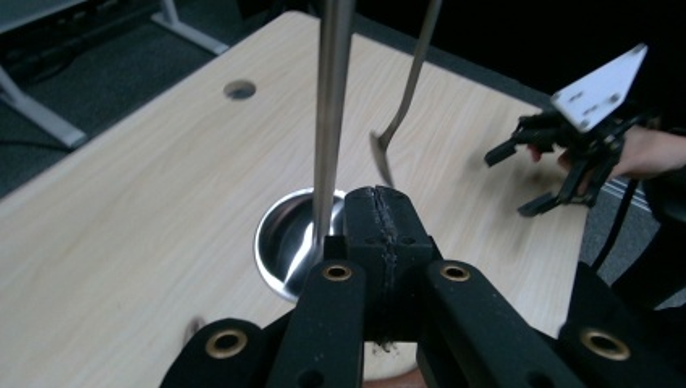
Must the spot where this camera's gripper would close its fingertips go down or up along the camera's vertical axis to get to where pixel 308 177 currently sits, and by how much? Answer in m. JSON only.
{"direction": "up", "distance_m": 0.030}

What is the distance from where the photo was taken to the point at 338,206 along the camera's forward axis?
17.12 inches

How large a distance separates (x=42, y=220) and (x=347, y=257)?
45.7cm

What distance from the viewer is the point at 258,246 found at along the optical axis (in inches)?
15.24

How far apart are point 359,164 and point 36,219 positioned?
38.3 cm

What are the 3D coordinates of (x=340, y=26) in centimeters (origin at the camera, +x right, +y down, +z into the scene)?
(-0.1, -8.9, 18.6)

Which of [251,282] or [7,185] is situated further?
[7,185]

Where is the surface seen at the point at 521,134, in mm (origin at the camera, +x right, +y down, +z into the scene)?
(220, -73, 431)

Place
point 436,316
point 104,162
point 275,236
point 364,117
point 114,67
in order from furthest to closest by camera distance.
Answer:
point 114,67 > point 364,117 > point 104,162 > point 275,236 > point 436,316

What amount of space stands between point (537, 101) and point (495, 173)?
1236 mm

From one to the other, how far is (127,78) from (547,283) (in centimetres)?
175.7

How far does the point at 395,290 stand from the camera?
0.267 ft

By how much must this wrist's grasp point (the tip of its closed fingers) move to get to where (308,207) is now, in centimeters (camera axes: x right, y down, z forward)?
(-5.1, 0.9, 30.8)

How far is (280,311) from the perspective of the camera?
0.35 m

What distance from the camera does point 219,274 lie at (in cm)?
36.9

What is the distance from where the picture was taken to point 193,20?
6.132 feet

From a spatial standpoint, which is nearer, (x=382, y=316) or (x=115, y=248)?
(x=382, y=316)

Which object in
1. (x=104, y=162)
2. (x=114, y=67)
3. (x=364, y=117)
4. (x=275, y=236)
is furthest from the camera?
(x=114, y=67)

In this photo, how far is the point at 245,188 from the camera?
437mm

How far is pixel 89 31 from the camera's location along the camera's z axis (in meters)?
1.72

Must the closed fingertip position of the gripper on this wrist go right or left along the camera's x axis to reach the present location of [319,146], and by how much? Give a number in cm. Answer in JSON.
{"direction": "left", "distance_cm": 2.7}

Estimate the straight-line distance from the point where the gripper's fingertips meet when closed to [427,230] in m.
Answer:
0.33

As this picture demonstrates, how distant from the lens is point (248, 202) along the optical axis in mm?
425

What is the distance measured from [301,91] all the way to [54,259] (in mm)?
381

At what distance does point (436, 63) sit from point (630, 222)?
997mm

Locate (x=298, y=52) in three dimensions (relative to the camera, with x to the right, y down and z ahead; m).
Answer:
(-0.078, -0.248, 0.612)

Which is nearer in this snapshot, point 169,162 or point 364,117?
point 169,162
